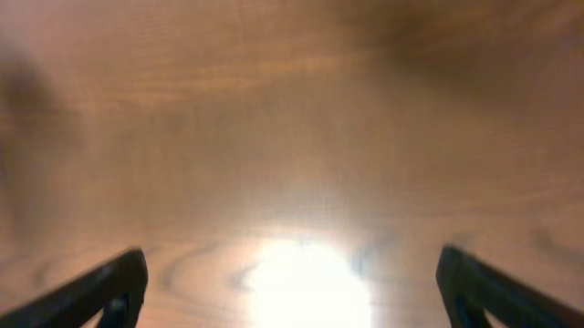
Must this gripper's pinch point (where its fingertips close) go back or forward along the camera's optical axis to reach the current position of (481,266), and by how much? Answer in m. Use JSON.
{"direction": "back", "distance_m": 0.018}

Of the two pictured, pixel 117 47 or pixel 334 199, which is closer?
pixel 334 199

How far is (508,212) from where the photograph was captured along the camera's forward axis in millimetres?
275

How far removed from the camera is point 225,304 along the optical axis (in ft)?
1.129

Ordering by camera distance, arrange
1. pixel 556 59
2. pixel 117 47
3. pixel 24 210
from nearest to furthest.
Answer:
1. pixel 556 59
2. pixel 117 47
3. pixel 24 210

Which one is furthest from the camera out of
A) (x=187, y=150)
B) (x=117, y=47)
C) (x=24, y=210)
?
(x=24, y=210)

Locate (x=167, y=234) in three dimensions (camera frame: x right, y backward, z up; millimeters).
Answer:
(-150, -364, -89)

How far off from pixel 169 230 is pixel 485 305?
35.4 cm

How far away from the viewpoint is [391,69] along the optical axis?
0.991 ft

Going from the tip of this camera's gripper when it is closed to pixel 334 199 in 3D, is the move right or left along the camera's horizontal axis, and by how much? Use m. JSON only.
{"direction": "right", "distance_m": 0.048}

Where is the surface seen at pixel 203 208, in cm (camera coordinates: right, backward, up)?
(-10.1, -35.2, -5.4)

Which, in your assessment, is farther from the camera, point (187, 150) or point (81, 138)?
point (81, 138)

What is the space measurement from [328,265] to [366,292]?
1.81 inches

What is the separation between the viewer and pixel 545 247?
0.268 m

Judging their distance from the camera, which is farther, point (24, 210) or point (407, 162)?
point (24, 210)

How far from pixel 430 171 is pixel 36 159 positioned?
513mm

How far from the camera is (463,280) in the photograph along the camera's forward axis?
0.081 meters

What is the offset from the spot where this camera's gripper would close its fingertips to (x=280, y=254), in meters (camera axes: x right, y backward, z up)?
(-0.009, -0.234, -0.067)

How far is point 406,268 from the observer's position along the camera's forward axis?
0.973 feet

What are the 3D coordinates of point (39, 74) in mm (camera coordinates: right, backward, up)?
(-355, -417, 126)

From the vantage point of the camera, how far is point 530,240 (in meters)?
0.270

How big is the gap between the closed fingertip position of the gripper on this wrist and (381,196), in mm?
229

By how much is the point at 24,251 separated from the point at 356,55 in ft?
1.716

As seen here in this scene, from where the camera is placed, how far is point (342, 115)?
314mm

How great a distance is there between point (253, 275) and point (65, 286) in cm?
28.7

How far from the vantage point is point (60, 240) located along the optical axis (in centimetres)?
40.5

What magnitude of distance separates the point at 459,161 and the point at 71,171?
0.477 metres
